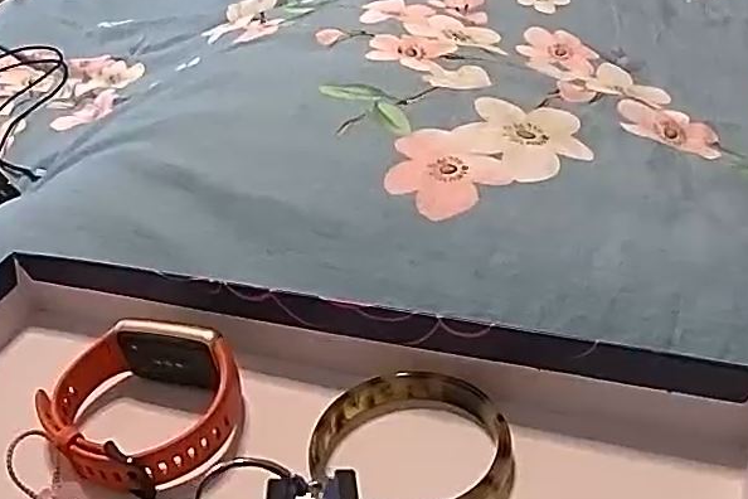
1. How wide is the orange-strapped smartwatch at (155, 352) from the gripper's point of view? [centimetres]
About 6.6 centimetres.
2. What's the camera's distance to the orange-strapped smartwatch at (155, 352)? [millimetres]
About 273 millimetres.
